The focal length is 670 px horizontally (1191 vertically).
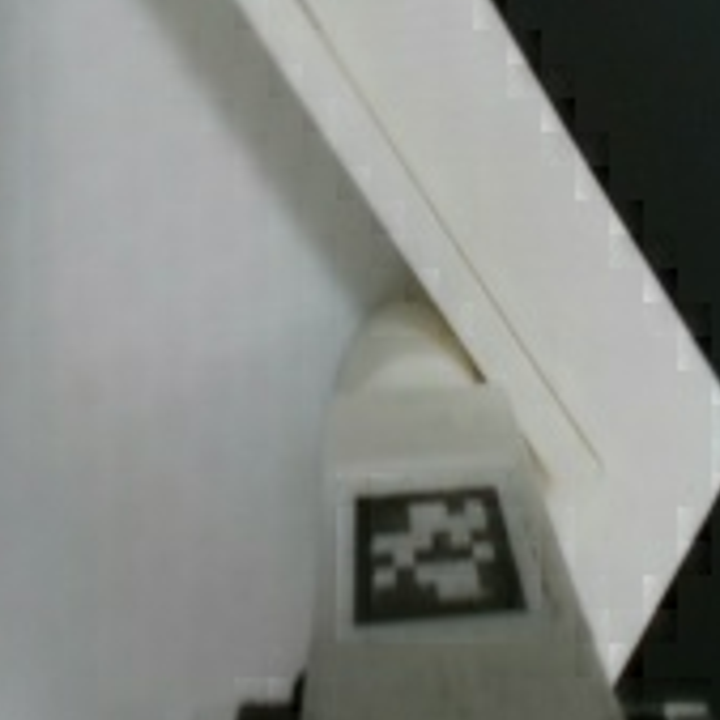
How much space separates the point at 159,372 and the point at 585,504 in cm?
9.2

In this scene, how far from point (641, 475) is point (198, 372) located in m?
0.09

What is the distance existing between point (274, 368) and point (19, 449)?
0.187 ft

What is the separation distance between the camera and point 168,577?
0.16 m

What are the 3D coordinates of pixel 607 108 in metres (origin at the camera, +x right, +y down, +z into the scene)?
(0.053, -0.030, 0.142)

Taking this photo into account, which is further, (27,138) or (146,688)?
(146,688)

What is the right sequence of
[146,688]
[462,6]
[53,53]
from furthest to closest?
[146,688], [53,53], [462,6]

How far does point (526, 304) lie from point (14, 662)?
127 mm

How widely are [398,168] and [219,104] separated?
0.04 meters

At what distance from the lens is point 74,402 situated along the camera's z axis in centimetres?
15.3

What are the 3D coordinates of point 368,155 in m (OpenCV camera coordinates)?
(0.002, -0.020, 0.117)

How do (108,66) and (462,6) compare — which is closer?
(462,6)

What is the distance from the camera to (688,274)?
0.15 metres

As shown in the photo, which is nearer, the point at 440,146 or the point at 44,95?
the point at 440,146

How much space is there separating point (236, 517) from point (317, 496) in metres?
0.02

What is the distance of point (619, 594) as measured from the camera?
0.13m

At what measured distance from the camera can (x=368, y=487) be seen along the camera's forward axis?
9.3 cm

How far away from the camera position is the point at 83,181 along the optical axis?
0.14 meters

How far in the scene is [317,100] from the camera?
11.6 centimetres

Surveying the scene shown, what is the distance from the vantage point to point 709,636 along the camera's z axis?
163 millimetres

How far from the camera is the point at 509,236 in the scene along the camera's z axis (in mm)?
119

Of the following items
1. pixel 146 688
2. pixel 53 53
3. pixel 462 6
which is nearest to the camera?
pixel 462 6

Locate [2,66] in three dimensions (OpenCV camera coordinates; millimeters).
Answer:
(-71, -33, 142)
